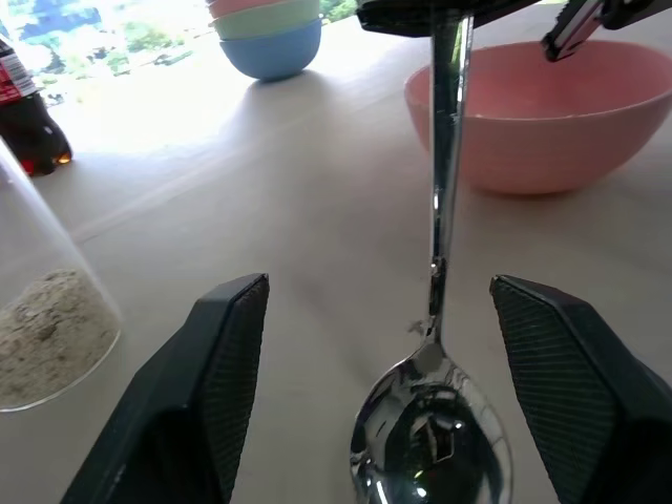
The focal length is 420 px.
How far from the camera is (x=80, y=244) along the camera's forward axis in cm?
27.3

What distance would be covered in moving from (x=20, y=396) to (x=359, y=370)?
13.4 centimetres

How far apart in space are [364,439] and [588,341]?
0.225ft

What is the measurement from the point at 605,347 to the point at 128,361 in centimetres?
18.1

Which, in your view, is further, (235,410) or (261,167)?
(261,167)

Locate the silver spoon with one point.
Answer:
[431, 442]

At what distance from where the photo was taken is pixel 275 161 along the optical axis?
330mm

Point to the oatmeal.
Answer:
[47, 320]

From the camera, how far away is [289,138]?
0.36 meters

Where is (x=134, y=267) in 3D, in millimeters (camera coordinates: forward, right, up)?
(239, -118, -8)

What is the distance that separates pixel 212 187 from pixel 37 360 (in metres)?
0.18

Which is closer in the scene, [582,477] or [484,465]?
[582,477]

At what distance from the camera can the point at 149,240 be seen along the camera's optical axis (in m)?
0.26

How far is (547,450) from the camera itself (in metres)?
0.08

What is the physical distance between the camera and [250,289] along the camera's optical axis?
0.09 m

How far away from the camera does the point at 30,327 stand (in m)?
0.16

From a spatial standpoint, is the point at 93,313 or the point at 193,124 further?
the point at 193,124

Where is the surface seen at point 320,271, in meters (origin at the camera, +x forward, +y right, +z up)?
(0.206, -0.008, -0.009)

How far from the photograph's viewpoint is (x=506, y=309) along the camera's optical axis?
97 millimetres
